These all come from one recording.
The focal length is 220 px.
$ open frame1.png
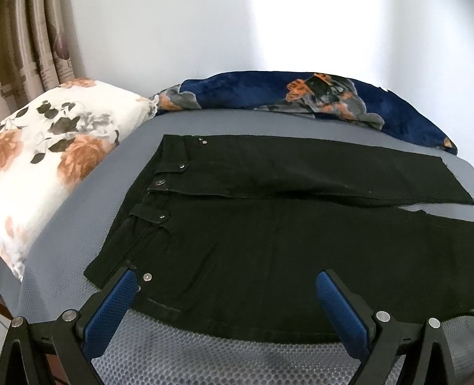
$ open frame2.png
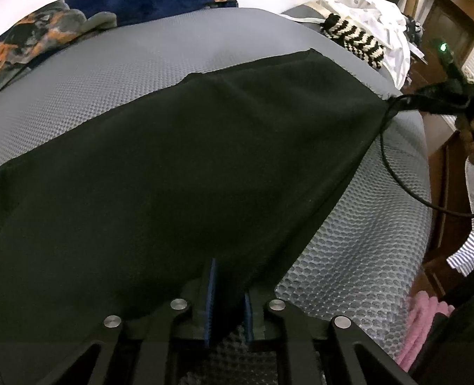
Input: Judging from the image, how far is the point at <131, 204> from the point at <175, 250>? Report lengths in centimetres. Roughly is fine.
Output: 4 cm.
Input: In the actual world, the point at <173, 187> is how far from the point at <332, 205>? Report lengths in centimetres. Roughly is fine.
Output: 12 cm.
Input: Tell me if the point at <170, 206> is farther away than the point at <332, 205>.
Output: No.
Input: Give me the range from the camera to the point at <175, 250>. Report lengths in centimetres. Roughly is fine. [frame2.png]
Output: 13 cm.
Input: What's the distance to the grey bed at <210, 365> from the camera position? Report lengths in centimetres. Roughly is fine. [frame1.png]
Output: 15 cm.
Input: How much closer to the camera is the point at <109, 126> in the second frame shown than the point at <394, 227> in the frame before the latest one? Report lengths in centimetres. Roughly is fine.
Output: 11 cm.
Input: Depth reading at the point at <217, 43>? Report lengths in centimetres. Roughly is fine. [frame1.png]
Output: 56 cm.
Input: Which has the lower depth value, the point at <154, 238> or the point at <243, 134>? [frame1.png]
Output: The point at <154, 238>.
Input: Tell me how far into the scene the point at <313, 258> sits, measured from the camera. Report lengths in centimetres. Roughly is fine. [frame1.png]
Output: 24 cm.
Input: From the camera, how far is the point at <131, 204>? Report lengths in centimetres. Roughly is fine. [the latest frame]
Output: 13 cm.
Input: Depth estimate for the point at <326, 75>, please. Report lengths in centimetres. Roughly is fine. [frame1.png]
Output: 50 cm.
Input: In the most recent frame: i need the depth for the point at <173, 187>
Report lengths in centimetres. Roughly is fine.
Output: 14 cm.
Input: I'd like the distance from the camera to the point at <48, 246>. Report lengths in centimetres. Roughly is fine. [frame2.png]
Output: 11 cm.
